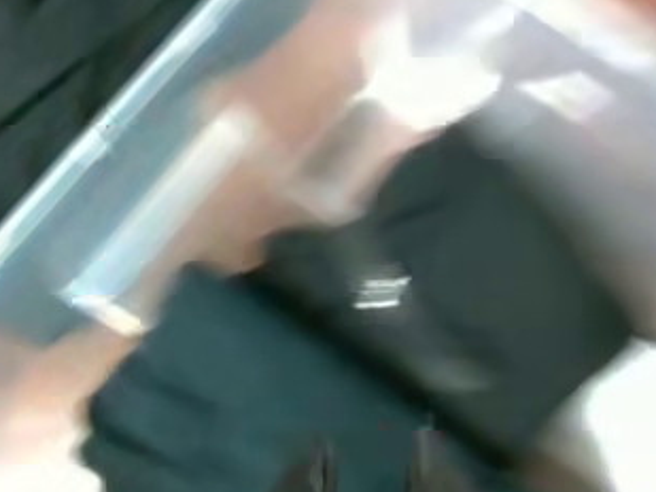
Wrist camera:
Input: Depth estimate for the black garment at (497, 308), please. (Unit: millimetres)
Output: It's 266 millimetres away.
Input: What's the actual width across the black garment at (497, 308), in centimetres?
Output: About 10.9 centimetres.
